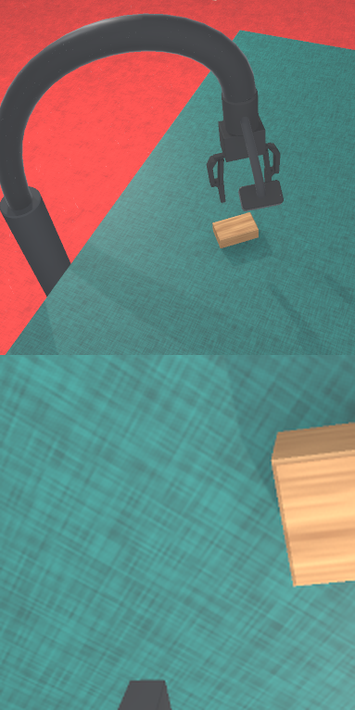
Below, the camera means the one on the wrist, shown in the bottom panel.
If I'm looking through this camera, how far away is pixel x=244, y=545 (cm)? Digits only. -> 23.0
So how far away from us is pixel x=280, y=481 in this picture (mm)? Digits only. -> 184
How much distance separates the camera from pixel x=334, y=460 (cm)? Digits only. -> 17.7
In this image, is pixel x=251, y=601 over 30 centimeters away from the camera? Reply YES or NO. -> NO.
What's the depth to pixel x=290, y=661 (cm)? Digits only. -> 25.1
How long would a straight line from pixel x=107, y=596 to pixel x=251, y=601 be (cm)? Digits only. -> 5.8
